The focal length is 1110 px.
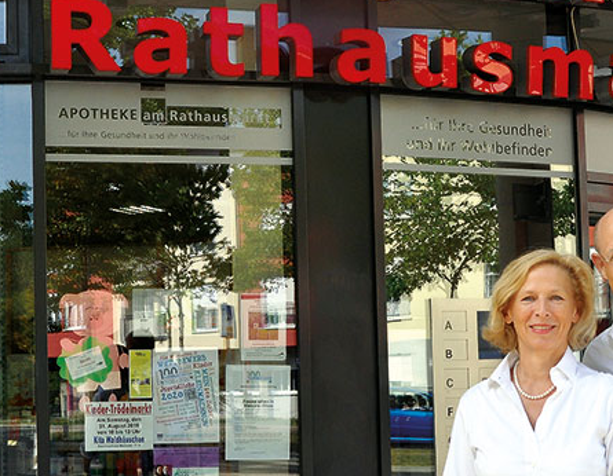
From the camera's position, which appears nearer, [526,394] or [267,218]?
[526,394]

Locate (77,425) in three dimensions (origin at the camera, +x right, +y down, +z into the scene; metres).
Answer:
(-1.10, 0.91, 5.41)

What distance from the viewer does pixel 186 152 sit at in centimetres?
558

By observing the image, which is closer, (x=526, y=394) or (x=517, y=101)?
(x=526, y=394)

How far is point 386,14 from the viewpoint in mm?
5831

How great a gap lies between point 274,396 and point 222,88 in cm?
156

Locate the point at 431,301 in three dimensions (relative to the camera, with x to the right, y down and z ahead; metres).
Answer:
(0.66, 0.34, 5.83)

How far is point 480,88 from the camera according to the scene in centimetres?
581

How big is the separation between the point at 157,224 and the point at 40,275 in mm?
613

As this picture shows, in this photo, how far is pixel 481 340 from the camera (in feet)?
19.3

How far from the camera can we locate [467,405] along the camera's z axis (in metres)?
2.88

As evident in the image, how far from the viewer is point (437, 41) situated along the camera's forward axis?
5.74 meters

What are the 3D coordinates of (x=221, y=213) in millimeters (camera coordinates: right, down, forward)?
(-428, -120, 5630)

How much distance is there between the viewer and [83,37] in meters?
5.32

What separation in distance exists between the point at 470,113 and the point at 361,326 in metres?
1.31

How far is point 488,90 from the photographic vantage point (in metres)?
5.81

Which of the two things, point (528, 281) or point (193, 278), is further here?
point (193, 278)

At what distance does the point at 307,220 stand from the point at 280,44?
0.88 meters

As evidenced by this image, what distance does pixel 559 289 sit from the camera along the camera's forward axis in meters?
2.81

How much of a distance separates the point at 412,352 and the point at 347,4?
5.97 feet

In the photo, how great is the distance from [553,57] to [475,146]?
63 cm
